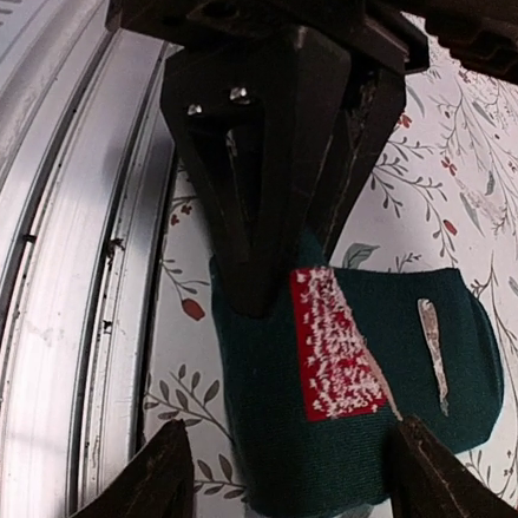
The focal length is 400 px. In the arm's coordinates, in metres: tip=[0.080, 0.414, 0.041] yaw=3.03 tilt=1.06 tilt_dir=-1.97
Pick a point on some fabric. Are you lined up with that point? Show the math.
Fabric: pixel (309, 458)
Where the gripper would land if lowered straight down: (291, 437)
Offset right in the image: about 0.002 m
Offset up in the image: about -0.006 m
Image right, in the arm's axes = (cos(yaw), sin(yaw)) = (cos(3.03), sin(3.03)) = (-0.994, 0.111)
Image up, in the arm's axes = (-sin(yaw), cos(yaw)) = (-0.111, -0.994)
Move = offset right * image right + offset up * image up = 0.002 * (-0.994, 0.111) + (-0.006) * (-0.111, -0.994) = (-0.001, 0.006) m
New position = tip + move = (0.080, 0.414) + (-0.001, 0.006) = (0.079, 0.420) m
Distance to move = sqrt((-0.001)^2 + 0.006^2) = 0.006 m
Lined up (within 0.02 m)? 0.006 < 0.02, so yes
